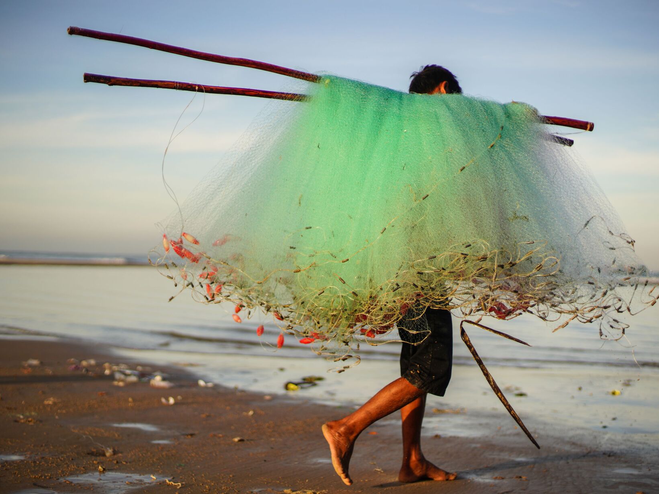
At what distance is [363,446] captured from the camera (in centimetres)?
408

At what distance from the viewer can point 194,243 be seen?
8.82ft

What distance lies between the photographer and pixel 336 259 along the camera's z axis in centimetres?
253

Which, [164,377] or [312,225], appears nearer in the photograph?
[312,225]

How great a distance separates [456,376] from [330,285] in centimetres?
489

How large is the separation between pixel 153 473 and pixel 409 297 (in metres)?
1.87

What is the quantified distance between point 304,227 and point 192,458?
6.17ft

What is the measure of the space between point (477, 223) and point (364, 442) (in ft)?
7.31

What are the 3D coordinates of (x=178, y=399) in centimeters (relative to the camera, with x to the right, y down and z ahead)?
(-137, 138, 519)

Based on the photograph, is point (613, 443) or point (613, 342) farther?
point (613, 342)

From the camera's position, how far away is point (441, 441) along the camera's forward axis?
4235mm

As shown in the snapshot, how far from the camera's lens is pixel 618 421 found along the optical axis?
194 inches

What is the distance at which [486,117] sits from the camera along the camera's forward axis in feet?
9.25

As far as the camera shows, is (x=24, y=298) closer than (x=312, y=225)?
No

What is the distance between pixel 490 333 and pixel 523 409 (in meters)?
5.76

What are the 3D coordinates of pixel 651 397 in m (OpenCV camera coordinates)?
(3.28, 1.53, 6.01)

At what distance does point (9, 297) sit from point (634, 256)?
1567cm

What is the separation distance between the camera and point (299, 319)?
8.72 feet

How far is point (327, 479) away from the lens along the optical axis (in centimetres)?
332

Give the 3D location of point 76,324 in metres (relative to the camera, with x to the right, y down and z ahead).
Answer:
(-4.69, 1.45, 10.55)

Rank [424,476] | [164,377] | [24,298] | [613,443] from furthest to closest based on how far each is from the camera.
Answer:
[24,298] > [164,377] > [613,443] > [424,476]

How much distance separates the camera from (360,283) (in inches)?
101

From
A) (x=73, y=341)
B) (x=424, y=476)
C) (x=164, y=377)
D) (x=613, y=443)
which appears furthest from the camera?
(x=73, y=341)
